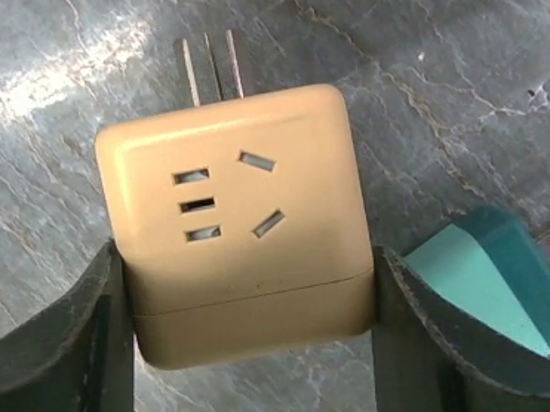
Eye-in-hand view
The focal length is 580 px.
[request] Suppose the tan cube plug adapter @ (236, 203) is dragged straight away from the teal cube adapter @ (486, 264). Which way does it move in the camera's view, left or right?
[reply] left
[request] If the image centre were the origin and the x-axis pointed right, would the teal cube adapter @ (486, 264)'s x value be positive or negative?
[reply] positive
